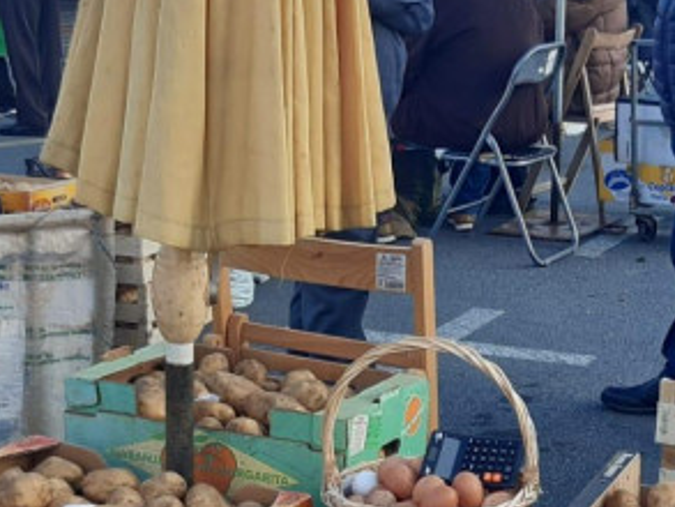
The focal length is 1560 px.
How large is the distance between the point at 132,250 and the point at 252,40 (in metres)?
1.45

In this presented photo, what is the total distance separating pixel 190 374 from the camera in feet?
10.2

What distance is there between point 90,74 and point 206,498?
854 mm

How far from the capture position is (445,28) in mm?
7315

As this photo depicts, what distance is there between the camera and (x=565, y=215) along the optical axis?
27.2 feet

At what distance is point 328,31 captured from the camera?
9.77 ft

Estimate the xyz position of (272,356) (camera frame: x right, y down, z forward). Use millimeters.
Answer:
(-158, 254, 3911)

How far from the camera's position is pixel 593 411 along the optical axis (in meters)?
5.66

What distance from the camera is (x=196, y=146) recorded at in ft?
9.09

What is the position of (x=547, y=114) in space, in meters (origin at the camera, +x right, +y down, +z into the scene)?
(1.04, -0.69, 7.64)

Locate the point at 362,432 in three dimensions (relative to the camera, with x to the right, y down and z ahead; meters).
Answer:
(0.05, 0.37, 3.25)

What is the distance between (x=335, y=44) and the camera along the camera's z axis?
300cm

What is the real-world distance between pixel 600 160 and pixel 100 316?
4.87 m

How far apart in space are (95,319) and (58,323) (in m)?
0.10

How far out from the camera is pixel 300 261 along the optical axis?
413 centimetres

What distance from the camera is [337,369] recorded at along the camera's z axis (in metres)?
3.81

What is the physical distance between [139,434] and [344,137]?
33.3 inches

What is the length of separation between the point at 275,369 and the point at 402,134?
3792mm
